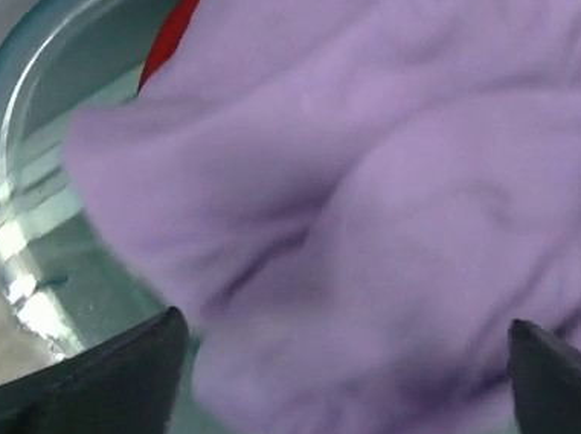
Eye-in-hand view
> If the camera had to dodge the teal tub at [20, 89], which way should it dodge, left or right?
Right
> To slide the crumpled lavender t-shirt at [462, 149] toward the centre of the photo, which side of it should you push on, left or right?
Right
